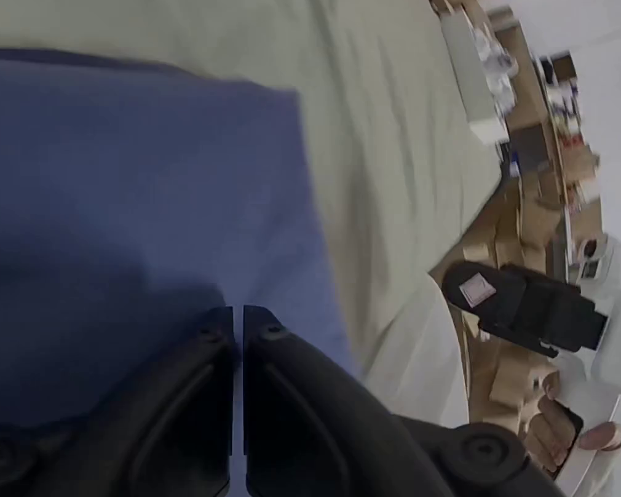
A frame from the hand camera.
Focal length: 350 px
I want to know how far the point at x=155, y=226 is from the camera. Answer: Around 129mm.
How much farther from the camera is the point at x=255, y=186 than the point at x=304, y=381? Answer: Approximately 94mm.
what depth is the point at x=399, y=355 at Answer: 318mm from the camera.
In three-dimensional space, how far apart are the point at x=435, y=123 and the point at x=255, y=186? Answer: It's about 368mm.
